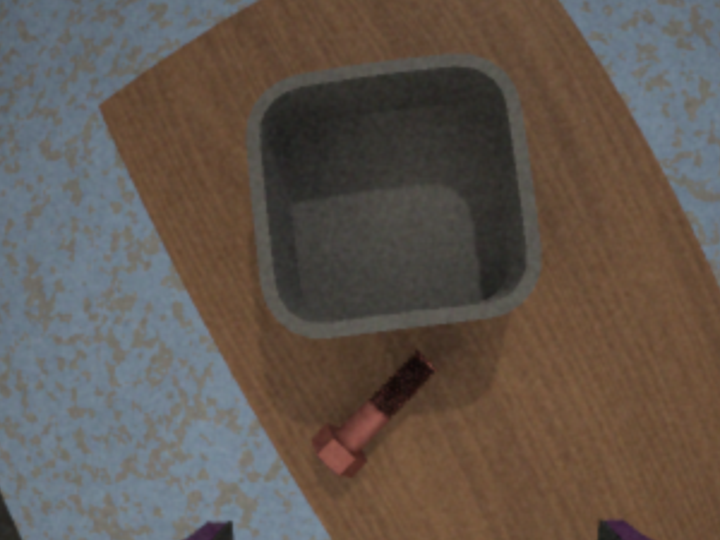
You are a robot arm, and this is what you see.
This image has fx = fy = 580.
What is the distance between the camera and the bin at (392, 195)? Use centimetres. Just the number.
29.7
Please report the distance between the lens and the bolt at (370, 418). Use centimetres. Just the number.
27.6
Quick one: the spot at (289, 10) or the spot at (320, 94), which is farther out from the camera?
spot at (289, 10)
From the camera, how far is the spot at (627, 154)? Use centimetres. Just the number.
28.9
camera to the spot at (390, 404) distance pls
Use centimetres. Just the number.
27.7
